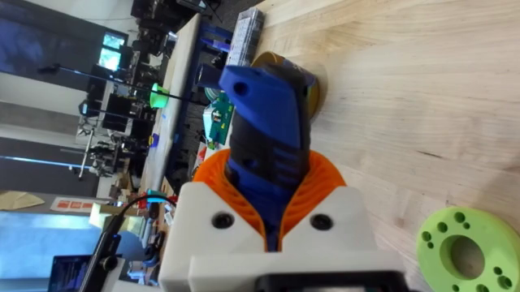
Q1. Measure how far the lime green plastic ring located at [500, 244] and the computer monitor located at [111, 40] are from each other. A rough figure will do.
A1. About 509cm.

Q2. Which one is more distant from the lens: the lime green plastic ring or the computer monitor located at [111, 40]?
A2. The computer monitor is farther.

